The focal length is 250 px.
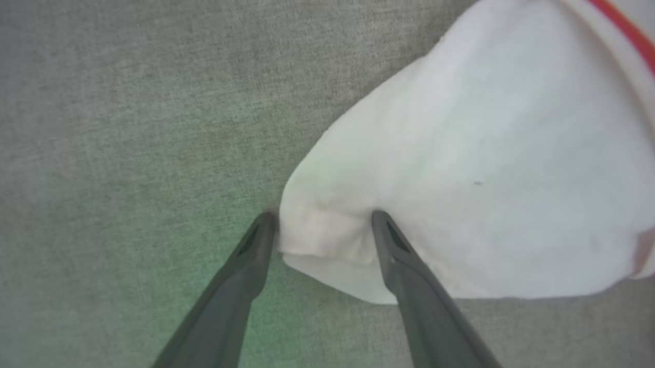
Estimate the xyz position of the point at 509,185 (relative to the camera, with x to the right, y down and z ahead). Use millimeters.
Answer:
(71, 1, 97)

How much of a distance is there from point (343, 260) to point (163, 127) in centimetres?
8.5

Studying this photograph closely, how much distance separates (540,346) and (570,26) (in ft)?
0.429

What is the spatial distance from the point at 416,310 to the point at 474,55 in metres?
0.089

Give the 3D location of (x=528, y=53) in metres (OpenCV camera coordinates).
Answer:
(0.075, -0.049, 0.090)

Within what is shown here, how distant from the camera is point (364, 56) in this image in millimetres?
91

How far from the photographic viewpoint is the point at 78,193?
0.318ft

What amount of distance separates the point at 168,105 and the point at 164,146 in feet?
0.051

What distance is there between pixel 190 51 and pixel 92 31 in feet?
0.138

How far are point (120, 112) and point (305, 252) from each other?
0.293 feet

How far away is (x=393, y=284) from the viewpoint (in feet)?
0.252

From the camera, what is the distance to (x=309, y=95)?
0.303 ft

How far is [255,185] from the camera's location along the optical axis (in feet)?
0.313

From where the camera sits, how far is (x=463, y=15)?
88 mm

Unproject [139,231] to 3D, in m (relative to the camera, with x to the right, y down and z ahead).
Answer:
(-0.074, 0.019, 0.098)

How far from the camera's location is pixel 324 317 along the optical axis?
10.2 cm

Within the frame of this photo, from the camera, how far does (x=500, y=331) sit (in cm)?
10.3

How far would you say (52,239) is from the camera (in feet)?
0.327
